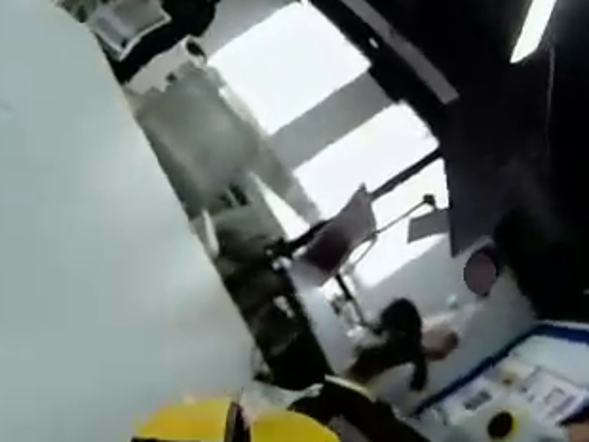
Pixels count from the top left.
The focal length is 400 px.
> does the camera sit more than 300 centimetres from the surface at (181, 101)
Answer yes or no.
No.
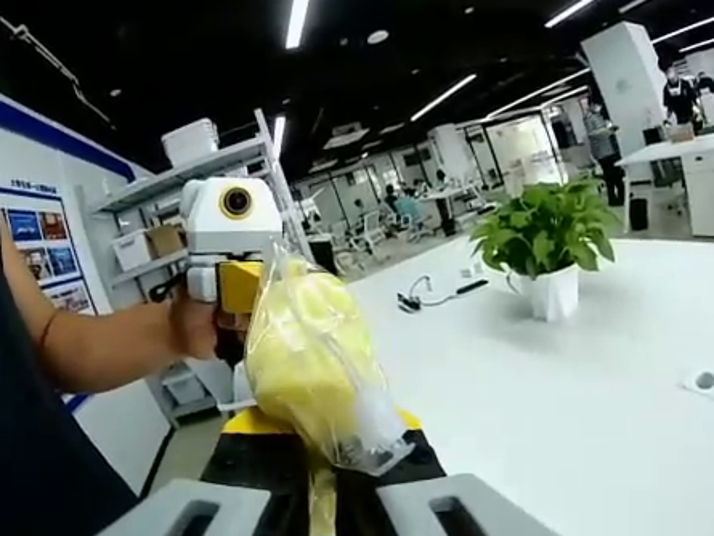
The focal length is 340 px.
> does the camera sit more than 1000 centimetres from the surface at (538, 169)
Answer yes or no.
No.
